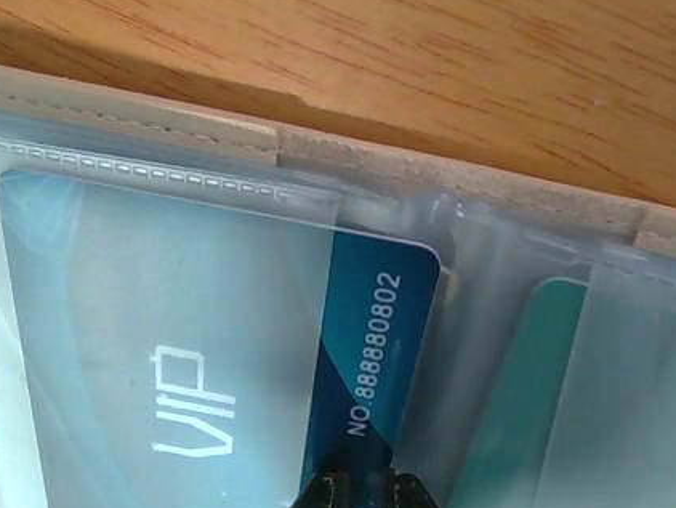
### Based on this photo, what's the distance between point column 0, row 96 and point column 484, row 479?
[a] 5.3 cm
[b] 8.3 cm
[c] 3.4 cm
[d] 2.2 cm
b

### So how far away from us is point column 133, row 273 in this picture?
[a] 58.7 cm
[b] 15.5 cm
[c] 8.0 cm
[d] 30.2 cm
c

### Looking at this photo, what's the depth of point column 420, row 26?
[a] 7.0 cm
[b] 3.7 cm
a

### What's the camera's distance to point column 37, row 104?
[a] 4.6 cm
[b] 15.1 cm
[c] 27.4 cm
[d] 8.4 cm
d

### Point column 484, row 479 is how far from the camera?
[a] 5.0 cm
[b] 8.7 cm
b

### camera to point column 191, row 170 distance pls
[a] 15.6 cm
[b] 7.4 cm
b

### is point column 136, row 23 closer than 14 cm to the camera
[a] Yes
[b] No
a

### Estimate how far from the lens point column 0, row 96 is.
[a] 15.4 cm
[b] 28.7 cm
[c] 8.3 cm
c

